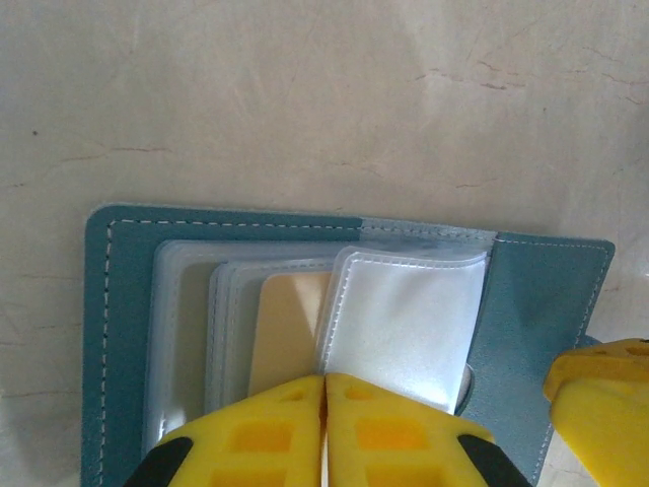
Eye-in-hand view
From this vantage point, how far off is the pale tan credit card near [289, 324]? Report lengths in m. Just the number.
0.084
Need to know the nearer one: pixel [184, 218] or pixel [582, 338].
pixel [184, 218]
I'm trying to tell which is farther from the camera, pixel [216, 57] or pixel [579, 84].
pixel [579, 84]
Estimate, in the real 3D scene, the distance from the pale tan credit card near [289, 324] to pixel [271, 336]. Report lengths in m. Just the number.
0.005
I want to know how far pixel [271, 336] is from the camera. Report lengths in m. Just the number.
0.082
What's the straight distance from pixel [239, 294] over to pixel [184, 218]? Report lengths in m. Just the number.
0.018
Depth of pixel [160, 372] from the viewer? Report lengths in m. Just the number.
0.077
